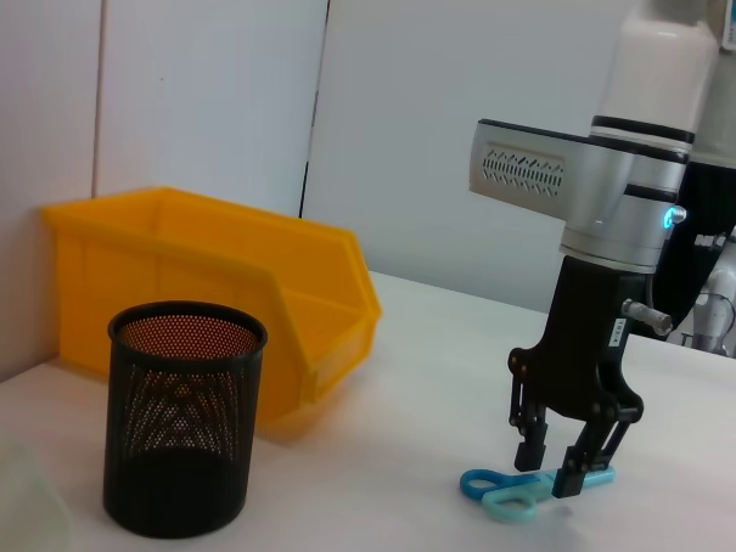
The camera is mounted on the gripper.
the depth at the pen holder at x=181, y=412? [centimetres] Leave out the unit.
37.0
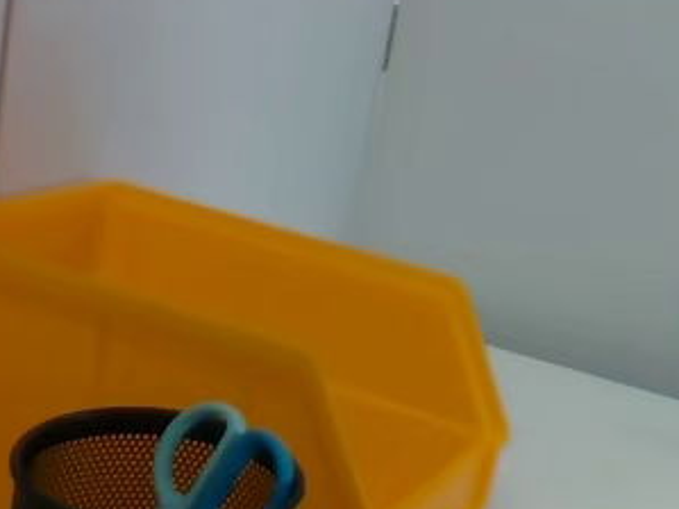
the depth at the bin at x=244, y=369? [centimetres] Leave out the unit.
48.0
